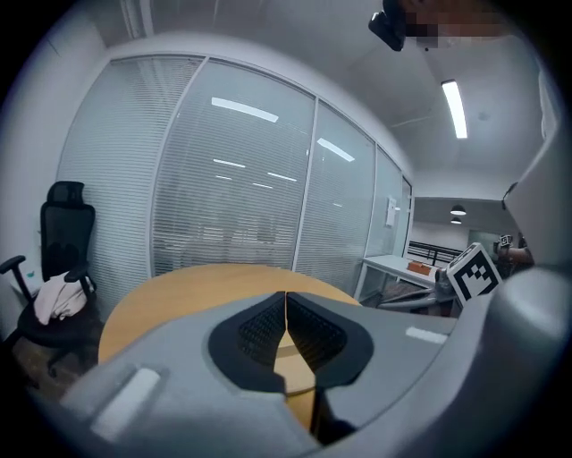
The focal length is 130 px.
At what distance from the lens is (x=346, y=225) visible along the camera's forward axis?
1412mm

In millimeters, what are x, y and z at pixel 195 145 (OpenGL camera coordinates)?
(-600, 540, -717)

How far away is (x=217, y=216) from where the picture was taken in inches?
33.38

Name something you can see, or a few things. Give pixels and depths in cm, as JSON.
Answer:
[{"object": "table", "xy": [206, 287], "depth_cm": 53.1}]

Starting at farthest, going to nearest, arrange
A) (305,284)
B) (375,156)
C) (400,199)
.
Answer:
1. (400,199)
2. (375,156)
3. (305,284)

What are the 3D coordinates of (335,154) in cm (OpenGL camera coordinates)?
(50.9, 73.7, -123.3)

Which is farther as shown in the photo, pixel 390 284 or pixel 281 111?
pixel 390 284

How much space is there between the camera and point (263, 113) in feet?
2.89

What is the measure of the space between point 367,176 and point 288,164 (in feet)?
3.79

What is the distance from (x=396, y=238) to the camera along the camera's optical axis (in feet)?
7.40

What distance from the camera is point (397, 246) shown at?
2.36 meters

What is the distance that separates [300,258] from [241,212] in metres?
0.64

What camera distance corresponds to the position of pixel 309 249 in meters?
1.21

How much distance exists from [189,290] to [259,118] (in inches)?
47.39

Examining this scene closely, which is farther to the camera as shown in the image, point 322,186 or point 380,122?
point 380,122

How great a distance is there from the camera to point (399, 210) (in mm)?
2143

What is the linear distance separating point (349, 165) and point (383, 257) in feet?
4.78

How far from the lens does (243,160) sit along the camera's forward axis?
0.88 meters
